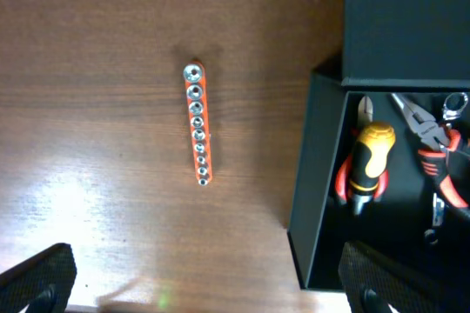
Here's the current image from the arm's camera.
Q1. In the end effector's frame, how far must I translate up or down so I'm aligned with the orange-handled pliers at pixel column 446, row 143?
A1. 24 millimetres down

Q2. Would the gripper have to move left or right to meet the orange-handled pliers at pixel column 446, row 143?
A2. right

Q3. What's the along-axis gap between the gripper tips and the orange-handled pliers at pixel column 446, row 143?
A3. around 155 millimetres

